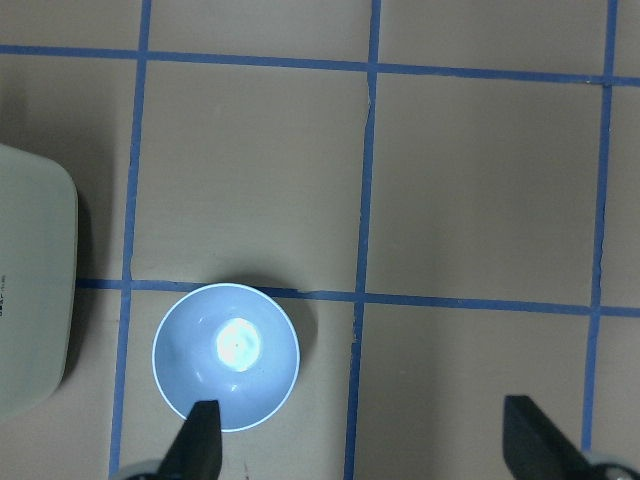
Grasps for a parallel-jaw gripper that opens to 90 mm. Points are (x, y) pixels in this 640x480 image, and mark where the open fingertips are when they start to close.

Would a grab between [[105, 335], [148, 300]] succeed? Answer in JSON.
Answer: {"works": false, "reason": "misses"}

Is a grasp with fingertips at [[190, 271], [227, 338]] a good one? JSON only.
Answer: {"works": true}

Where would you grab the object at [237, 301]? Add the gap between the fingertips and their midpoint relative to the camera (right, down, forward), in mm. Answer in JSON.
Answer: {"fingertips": [[179, 279], [215, 350]], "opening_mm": 78, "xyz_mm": [-122, 71, 453]}

